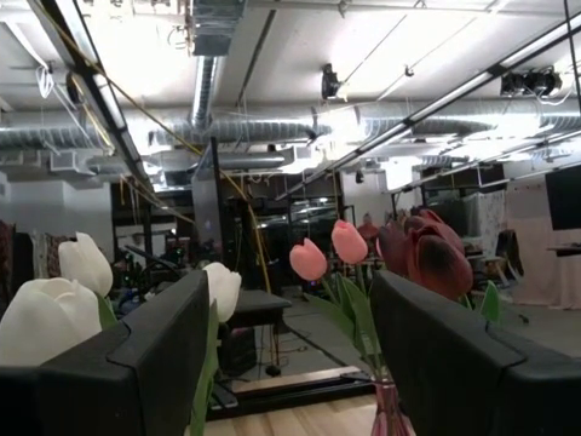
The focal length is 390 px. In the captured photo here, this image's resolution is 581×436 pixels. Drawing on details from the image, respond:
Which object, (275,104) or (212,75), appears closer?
(212,75)

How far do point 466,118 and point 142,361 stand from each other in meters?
5.956

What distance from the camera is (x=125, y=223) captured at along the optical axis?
5.380 metres

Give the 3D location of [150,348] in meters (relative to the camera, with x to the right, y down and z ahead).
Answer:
(-0.023, 0.021, 0.063)

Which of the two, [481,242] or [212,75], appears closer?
[212,75]

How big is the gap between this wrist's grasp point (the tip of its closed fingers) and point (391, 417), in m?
0.442

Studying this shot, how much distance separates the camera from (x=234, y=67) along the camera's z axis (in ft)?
13.866

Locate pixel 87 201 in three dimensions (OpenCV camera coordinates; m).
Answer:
(-2.874, -0.232, 5.334)

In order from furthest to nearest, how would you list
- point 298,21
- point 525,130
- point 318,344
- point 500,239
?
point 525,130
point 500,239
point 318,344
point 298,21

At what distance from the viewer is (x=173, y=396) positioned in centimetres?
7.4

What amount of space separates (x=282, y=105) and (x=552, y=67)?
342.7cm

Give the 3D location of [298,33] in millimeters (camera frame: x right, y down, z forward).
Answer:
(68, -1801, 3855)

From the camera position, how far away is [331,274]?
496 mm

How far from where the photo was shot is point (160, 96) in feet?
14.446

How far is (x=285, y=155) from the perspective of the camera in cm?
574.1

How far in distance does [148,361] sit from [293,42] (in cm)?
431.5

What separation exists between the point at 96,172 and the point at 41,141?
37.40 inches

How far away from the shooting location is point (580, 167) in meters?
2.657

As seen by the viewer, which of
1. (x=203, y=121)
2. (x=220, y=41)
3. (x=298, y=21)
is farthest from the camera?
(x=203, y=121)

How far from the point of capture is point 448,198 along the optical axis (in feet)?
19.190

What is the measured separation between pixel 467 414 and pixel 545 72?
6393 millimetres

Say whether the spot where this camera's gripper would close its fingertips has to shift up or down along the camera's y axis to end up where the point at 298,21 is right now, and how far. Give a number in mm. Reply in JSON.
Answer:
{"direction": "up", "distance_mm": 1854}

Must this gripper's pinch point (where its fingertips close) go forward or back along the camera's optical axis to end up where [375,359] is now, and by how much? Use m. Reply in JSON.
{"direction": "forward", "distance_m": 0.366}

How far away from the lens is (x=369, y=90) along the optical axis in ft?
16.708

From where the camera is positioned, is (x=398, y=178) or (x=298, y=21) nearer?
(x=298, y=21)

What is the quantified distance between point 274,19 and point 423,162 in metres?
3.326

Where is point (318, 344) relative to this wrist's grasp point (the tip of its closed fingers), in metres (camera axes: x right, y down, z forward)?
(0.284, 1.294, 4.007)
